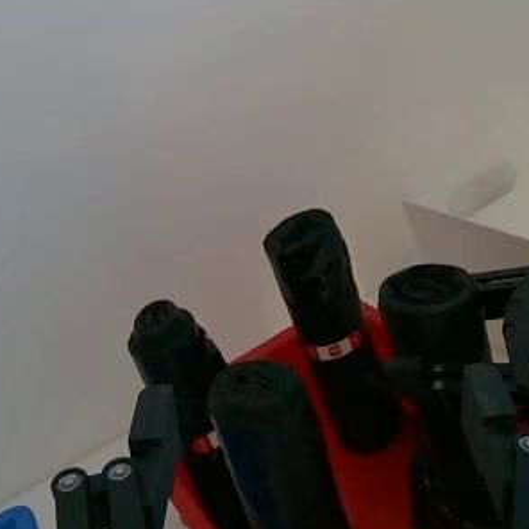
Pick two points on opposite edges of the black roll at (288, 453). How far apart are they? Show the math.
Real size ≈ 3.9 cm
Endpoints: (231, 474), (321, 442)
Size in the image = √((321 − 231)² + (474 − 442)²) = 96 px
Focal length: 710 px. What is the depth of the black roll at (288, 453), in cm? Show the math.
Depth = focal length × real size ÷ size in the image = 710 × 3.9 ÷ 96 = 28.8 cm
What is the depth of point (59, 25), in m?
0.47
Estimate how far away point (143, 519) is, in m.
0.15
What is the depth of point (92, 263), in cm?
50.6
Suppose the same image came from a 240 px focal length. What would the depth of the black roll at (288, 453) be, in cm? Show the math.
Depth = focal length × real size ÷ size in the image = 240 × 3.9 ÷ 96 = 9.8 cm
